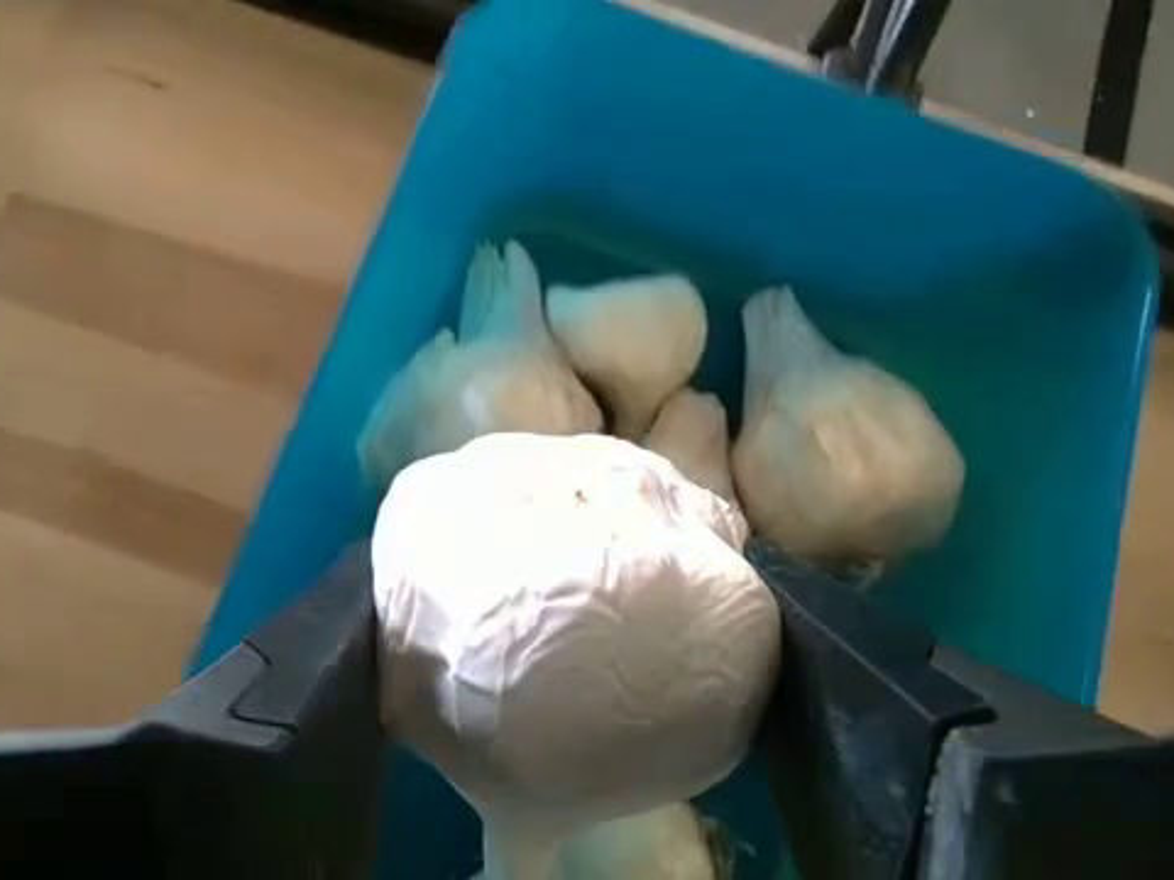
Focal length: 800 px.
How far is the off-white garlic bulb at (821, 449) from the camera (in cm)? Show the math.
Real size ≈ 4.5 cm
Endpoints: (747, 389), (935, 541)
Size in the image = √((935 - 747)² + (541 - 389)²) = 242 px
Distance = focal length · real size / size in the image = 800 · 4.5 / 242 = 14.9 cm
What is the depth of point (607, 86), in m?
0.148
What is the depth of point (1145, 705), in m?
0.186
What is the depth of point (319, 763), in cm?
6.0
